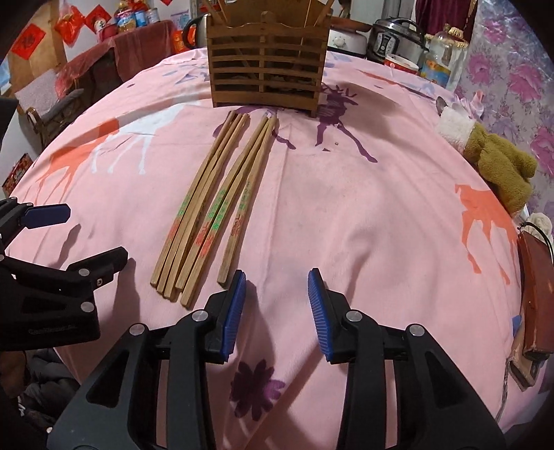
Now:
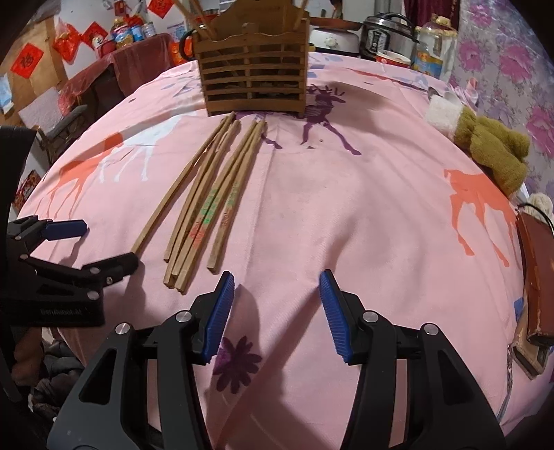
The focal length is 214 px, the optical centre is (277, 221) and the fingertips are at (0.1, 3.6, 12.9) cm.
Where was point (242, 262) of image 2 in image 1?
[257, 279]
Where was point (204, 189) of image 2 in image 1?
[211, 188]
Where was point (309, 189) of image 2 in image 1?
[326, 197]
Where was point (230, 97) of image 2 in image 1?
[239, 88]
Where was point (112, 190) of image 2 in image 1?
[105, 182]
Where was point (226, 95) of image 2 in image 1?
[235, 86]
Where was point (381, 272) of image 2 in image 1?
[399, 292]
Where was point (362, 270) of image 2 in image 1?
[381, 289]
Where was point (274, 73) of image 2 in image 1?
[289, 68]
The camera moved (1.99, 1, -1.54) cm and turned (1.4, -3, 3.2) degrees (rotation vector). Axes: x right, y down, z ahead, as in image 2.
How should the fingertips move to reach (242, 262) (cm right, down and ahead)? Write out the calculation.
Match in image 1: (257, 279)
Lens distortion: small
Corrected for the turn = (257, 279) rotated by (-1.4, 3, -3.2) degrees = (272, 285)
Disparity in x = 272 - 242 = 30 px
Pixels from centre = 272 - 277 = -5 px
Depth = (focal length * move right - pixels from centre * move ahead) / disparity = (214 * 1.99 - (-5) * (-1.54)) / 30 = (425.86 - 7.7) / 30 = 418.16 / 30 = 13.9 cm
Right of the camera = (x - centre x) * depth / focal length = (242 - 277) * 13.9 / 214 = -2.3 cm
Down from the camera = (y - centre y) * depth / focal length = (262 - 221) * 13.9 / 214 = 2.7 cm
From the fingertips = (right, down, depth) - fingertips = (-2.3, 2.7, 13.9) - (0.1, 3.6, 12.9) = (-2.4, -0.9, 1.0) cm
Is that point where the fingertips would close? maybe
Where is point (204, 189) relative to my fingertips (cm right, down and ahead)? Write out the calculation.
Match in image 1: (211, 188)
Lens distortion: small
Corrected for the turn = (211, 188) rotated by (-1.4, 3, -3.2) degrees = (222, 197)
Disparity in x = 222 - 204 = 18 px
Pixels from centre = 222 - 277 = -55 px
Depth = (focal length * move right - pixels from centre * move ahead) / disparity = (214 * 1.99 - (-55) * (-1.54)) / 18 = (425.86 - 84.7) / 18 = 341.16 / 18 = 19.0 cm
Right of the camera ≈ -6.7 cm
Down from the camera ≈ -3.0 cm
From the fingertips = (right, down, depth) - fingertips = (-6.7, -3.0, 19.0) - (0.1, 3.6, 12.9) = (-6.8, -6.6, 6.1) cm
Is that point where the fingertips would close? no
